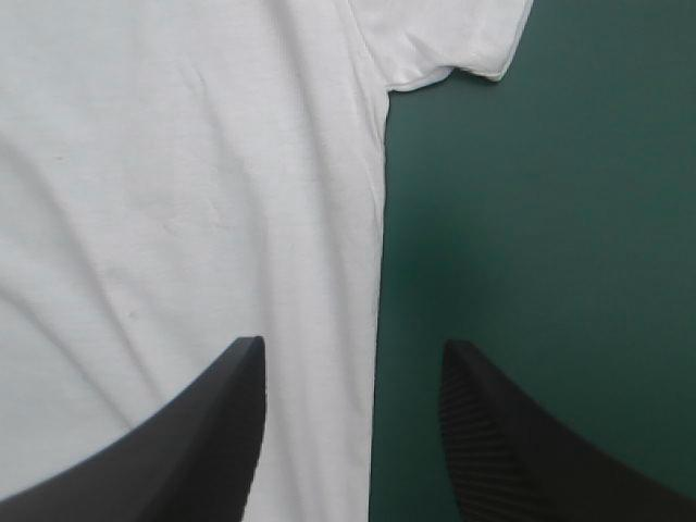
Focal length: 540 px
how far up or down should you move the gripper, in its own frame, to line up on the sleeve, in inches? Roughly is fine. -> 3 inches up
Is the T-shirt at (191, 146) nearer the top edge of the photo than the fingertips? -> yes
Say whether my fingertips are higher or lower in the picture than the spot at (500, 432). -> higher
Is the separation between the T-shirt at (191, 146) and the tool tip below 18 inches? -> yes
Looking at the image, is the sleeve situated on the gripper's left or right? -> right
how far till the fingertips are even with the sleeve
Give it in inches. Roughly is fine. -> 7 inches
